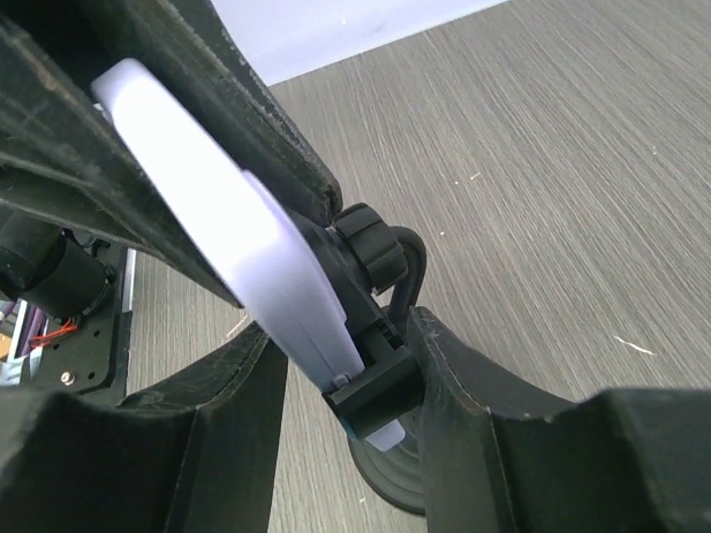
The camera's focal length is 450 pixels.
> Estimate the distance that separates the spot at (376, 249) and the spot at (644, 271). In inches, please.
It's about 10.8in.
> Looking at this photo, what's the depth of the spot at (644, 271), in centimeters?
31.5cm from the camera.
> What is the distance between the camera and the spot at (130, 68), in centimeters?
About 8.7cm from the camera.
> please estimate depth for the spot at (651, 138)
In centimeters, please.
The camera is 37.4cm from the spot at (651, 138).
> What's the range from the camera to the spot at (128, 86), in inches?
The spot at (128, 86) sits about 3.3in away.
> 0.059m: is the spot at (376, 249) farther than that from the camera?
yes
